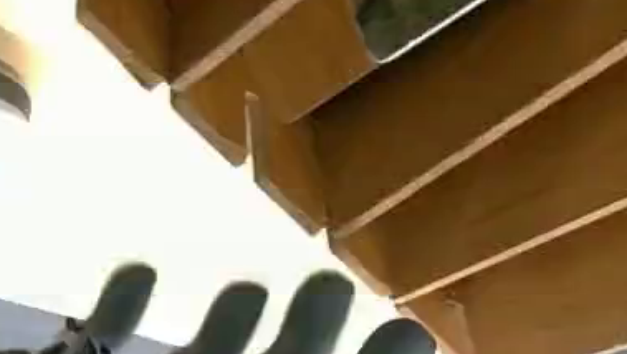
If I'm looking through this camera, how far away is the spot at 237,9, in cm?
Maybe 13.9 cm.
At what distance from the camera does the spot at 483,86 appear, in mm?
About 148 mm from the camera.
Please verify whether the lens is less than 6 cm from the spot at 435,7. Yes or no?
no
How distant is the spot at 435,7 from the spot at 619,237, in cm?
approx 8.9 cm
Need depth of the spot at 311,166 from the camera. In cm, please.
The depth is 17.3 cm.
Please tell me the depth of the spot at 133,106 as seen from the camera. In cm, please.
The camera is 29.0 cm from the spot at 133,106.
